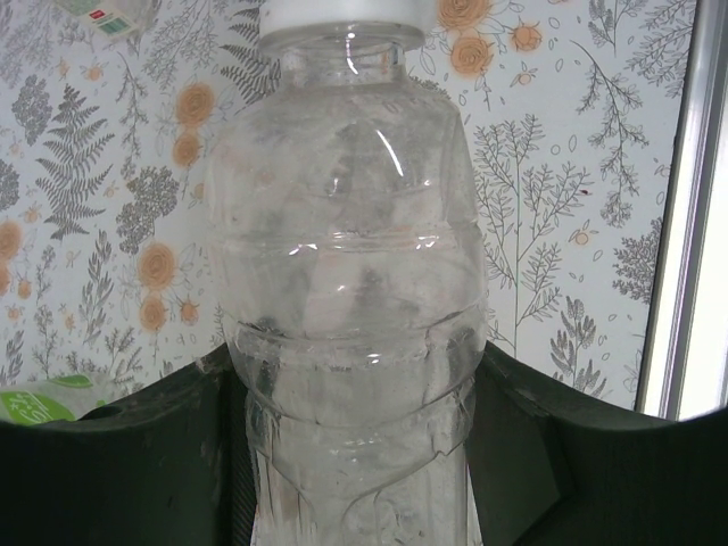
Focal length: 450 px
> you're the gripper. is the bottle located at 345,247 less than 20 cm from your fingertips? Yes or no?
yes
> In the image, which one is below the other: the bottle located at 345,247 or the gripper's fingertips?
the gripper's fingertips
